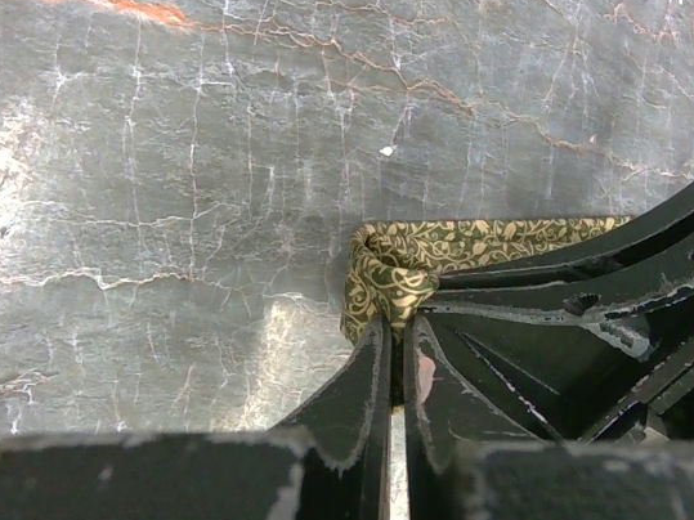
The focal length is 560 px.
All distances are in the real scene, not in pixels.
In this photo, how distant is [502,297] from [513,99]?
109 millimetres

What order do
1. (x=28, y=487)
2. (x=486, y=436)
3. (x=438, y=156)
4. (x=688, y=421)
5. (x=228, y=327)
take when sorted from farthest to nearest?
(x=438, y=156)
(x=228, y=327)
(x=688, y=421)
(x=486, y=436)
(x=28, y=487)

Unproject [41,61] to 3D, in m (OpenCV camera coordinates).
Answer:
(-0.088, -0.058, 0.171)

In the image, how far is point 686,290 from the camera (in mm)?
117

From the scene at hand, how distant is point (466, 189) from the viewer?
22.7 centimetres

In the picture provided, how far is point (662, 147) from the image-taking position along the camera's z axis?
26.5cm

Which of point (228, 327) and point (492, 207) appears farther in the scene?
point (492, 207)

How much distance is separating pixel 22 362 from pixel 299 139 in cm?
11.2

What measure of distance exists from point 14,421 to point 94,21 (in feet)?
0.40

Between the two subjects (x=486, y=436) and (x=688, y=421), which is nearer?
(x=486, y=436)

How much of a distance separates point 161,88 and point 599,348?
0.15 metres

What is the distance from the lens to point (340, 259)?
0.21 metres

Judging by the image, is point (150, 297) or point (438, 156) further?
point (438, 156)

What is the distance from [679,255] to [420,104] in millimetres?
118

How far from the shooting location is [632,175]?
260 millimetres

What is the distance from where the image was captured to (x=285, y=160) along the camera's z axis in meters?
0.20

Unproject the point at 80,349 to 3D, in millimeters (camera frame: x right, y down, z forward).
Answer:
(-83, 28, 183)

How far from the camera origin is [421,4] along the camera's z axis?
211mm

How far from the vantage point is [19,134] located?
0.17m

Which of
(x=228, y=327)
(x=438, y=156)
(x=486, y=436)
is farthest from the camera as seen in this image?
(x=438, y=156)

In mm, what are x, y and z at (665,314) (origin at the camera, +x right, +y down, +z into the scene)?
(77, 13, 127)

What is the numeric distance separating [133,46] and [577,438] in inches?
6.96

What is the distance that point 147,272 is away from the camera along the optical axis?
187mm
